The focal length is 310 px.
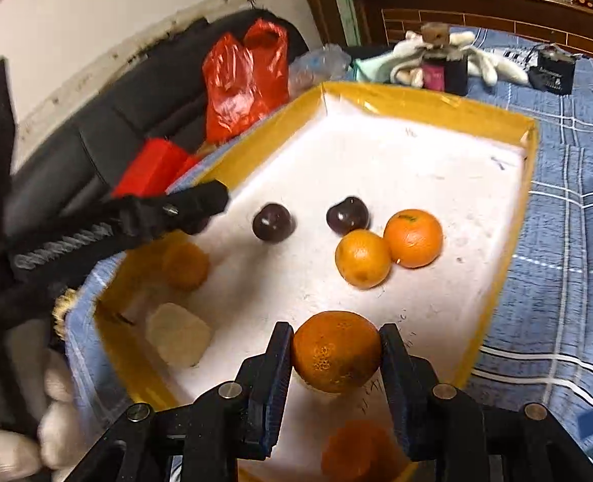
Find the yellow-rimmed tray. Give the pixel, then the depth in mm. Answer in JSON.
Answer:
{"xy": [457, 272], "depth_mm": 170}

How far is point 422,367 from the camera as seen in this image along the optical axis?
0.085 m

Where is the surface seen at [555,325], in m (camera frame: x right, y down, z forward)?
(0.141, 0.046, 0.122)

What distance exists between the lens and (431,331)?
154 mm

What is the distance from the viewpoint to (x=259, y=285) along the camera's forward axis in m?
0.210

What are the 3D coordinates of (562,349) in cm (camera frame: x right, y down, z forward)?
(13.5, 5.6, 10.8)

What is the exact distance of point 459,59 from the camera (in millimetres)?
273

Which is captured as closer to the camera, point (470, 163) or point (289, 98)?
point (470, 163)

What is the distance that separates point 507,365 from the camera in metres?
0.124

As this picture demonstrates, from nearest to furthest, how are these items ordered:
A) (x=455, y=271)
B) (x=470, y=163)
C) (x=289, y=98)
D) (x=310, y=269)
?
1. (x=455, y=271)
2. (x=310, y=269)
3. (x=470, y=163)
4. (x=289, y=98)

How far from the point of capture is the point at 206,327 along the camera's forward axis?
0.186 meters

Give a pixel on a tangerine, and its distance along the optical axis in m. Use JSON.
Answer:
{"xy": [336, 358], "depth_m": 0.098}

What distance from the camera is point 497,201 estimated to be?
19.3 cm

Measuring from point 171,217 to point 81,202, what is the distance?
3.178ft

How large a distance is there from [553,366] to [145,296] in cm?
27.7

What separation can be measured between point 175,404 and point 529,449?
0.573ft

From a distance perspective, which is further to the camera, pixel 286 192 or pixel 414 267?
pixel 286 192

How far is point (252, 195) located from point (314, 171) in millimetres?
59

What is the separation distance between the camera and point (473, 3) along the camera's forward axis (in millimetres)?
725
